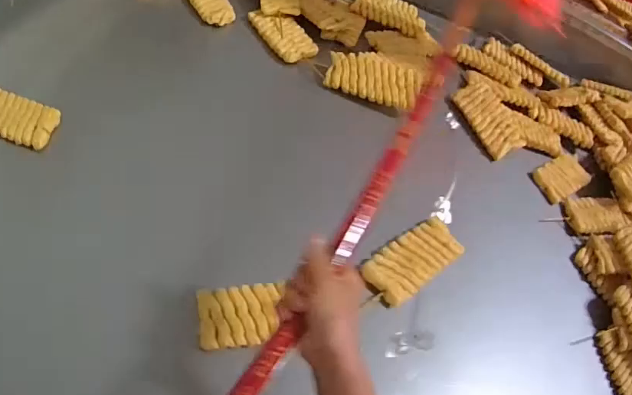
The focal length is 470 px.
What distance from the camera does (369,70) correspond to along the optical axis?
80.4 centimetres

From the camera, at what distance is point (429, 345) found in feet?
1.920

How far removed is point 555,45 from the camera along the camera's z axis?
105.6cm

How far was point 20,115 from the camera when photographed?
1.960ft

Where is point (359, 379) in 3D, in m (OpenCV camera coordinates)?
(0.040, 0.149, 0.366)

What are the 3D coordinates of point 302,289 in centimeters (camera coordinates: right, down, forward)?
(-1.0, 7.8, 39.3)

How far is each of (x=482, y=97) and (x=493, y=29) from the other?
34.1 centimetres

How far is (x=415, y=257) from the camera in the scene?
0.625 metres

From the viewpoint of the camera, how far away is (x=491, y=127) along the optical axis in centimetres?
81.3

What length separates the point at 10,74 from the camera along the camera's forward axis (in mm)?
867

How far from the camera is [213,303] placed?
0.523 meters

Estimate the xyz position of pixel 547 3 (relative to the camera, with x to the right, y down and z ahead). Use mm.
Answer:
(410, -306, 687)

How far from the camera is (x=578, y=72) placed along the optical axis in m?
1.054
